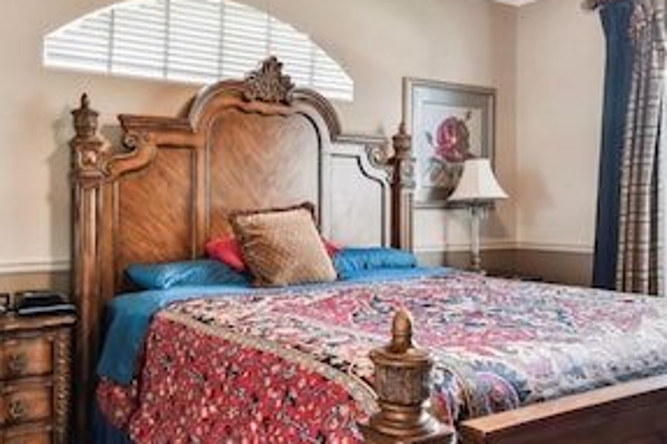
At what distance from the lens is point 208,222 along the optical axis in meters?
3.39

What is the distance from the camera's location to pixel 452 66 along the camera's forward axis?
15.3ft

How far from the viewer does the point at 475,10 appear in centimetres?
480

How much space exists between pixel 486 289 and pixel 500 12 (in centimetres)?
267

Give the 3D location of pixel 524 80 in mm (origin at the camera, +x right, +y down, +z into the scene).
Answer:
(1360, -1038, 5004)

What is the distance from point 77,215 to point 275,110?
124 cm

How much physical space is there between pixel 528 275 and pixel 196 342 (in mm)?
3306

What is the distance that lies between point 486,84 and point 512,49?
395mm

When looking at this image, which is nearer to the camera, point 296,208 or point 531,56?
point 296,208

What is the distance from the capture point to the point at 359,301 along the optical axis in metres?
2.64

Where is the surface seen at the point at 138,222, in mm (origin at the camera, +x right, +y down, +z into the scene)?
(-953, -2, 3151)

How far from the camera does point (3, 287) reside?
9.40 feet

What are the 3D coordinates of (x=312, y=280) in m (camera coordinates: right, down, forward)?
(-0.11, 0.27, 3.16)

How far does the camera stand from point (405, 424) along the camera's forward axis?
1344 millimetres

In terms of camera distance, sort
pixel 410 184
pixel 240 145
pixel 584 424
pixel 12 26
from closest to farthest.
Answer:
pixel 584 424, pixel 12 26, pixel 240 145, pixel 410 184

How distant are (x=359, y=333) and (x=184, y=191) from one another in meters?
1.62

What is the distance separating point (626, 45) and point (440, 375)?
3.38 meters

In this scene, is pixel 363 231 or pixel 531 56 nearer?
pixel 363 231

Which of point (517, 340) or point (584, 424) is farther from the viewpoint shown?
point (517, 340)

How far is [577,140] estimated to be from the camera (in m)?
4.68

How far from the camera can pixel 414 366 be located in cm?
133

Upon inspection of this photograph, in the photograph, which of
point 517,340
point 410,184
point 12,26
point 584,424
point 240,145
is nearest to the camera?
point 584,424

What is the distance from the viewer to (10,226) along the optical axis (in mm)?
2879
